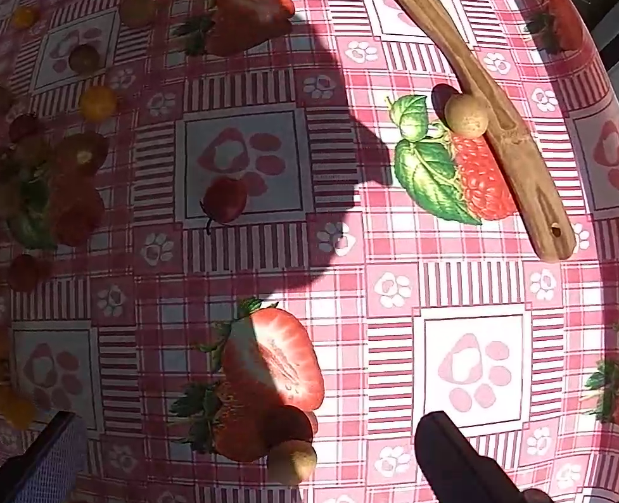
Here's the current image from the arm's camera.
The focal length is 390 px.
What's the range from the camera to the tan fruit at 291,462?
16.8 cm
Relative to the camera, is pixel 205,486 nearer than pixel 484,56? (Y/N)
Y
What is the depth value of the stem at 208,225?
20.6 cm
